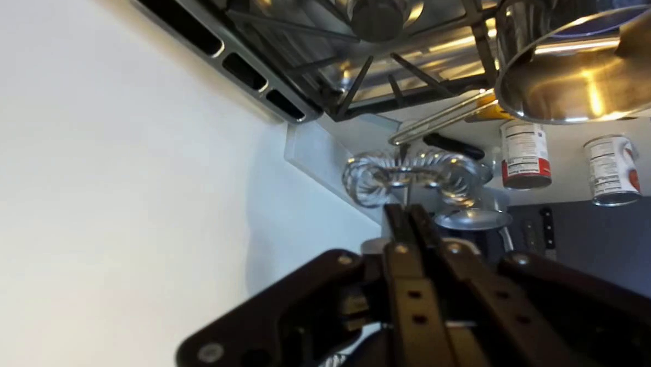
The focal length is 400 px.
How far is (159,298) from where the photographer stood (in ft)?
1.504

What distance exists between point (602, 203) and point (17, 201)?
2.869 feet

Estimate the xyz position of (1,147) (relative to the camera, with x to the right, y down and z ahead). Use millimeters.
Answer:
(-283, -31, 354)

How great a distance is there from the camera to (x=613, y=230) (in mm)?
1006

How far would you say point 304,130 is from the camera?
737mm

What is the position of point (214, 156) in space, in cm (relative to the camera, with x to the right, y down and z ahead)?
(-15.5, -3.8, 56.2)

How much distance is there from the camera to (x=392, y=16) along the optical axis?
0.491 metres

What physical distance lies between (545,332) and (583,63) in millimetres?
458

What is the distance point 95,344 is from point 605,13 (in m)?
0.541

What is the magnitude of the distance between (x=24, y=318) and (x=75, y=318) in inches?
1.62

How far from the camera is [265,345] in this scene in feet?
0.288

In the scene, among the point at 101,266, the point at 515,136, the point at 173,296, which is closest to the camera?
the point at 101,266

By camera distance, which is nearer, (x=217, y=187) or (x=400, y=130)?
(x=217, y=187)

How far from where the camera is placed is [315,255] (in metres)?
0.755

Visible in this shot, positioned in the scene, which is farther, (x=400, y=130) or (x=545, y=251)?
(x=545, y=251)

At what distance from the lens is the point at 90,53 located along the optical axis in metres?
0.436

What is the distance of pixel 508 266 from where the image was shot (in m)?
0.115

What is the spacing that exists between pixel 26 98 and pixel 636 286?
3.962 feet

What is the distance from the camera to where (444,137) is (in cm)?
78.4

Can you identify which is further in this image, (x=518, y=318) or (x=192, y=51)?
(x=192, y=51)

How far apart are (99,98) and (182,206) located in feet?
0.502

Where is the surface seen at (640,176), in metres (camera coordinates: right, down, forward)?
(0.689, -0.014, 0.880)

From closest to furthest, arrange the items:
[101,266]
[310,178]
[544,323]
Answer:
1. [544,323]
2. [101,266]
3. [310,178]
